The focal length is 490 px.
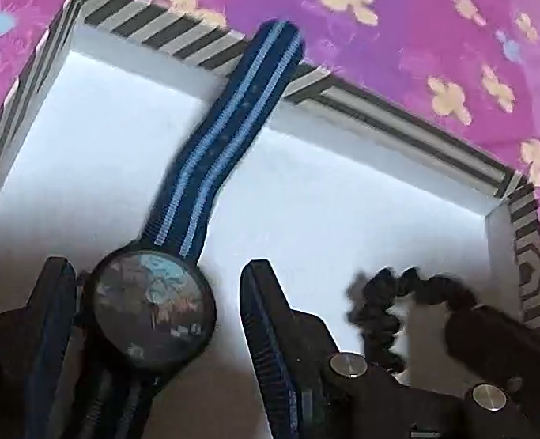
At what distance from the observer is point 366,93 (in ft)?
0.613

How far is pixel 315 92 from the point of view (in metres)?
0.186

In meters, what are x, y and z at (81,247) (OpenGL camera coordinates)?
(-0.060, -0.010, -0.147)

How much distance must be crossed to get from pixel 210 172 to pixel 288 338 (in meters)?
0.087

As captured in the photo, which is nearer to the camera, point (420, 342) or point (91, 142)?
point (91, 142)

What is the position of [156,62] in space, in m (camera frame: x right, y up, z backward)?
(-0.042, 0.060, -0.176)

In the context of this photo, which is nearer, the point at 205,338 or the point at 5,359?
the point at 5,359

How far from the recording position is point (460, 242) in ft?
0.754

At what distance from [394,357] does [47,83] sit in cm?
16.0

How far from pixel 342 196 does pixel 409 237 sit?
0.038m

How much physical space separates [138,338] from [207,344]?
0.069 feet

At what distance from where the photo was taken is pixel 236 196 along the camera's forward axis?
0.595ft

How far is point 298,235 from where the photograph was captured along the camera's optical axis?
0.187m

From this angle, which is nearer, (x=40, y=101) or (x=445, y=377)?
(x=40, y=101)

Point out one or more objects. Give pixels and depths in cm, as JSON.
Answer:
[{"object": "watch", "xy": [151, 309], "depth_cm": 13.7}]

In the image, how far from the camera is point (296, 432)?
7.8cm

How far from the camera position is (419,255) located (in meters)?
0.213

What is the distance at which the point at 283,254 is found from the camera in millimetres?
180
